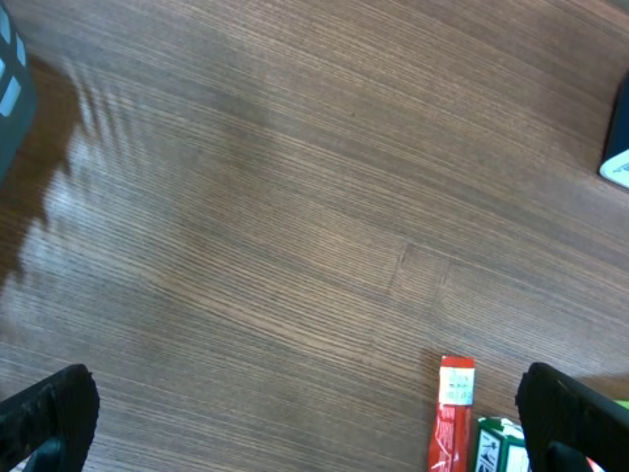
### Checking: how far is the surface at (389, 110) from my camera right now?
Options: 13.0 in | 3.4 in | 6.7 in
13.0 in

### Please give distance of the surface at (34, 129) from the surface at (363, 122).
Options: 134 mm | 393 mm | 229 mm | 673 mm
229 mm

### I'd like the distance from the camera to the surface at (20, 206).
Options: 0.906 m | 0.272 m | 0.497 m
0.272 m

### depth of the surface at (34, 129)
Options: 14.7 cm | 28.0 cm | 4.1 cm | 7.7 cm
28.0 cm

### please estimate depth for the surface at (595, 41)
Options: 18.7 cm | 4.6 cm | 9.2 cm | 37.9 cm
37.9 cm

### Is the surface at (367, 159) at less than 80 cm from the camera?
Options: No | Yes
Yes

